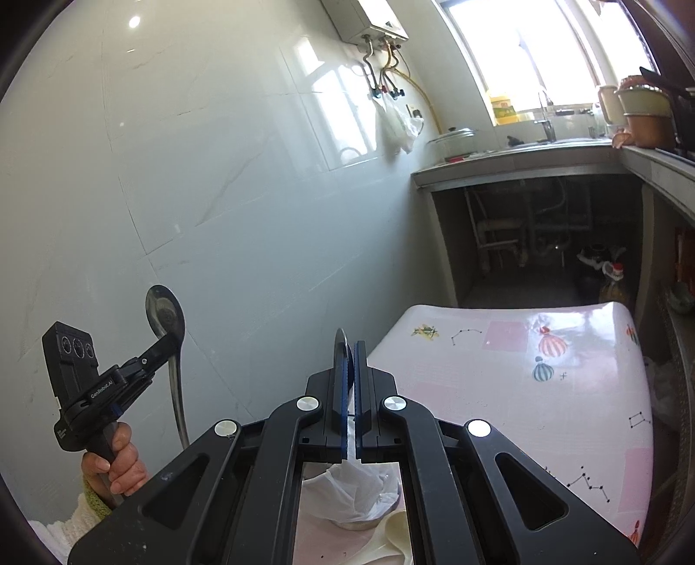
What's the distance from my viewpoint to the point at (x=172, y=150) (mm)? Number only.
457
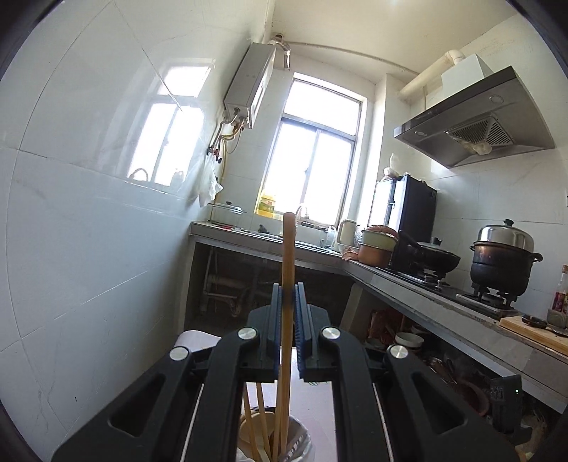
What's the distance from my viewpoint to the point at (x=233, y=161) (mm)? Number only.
1723
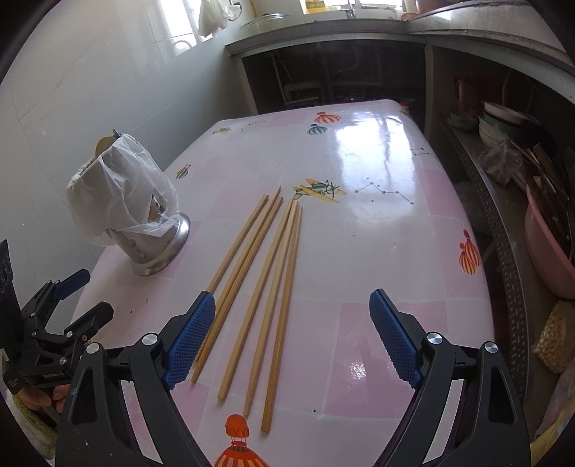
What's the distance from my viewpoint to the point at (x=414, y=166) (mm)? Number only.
272
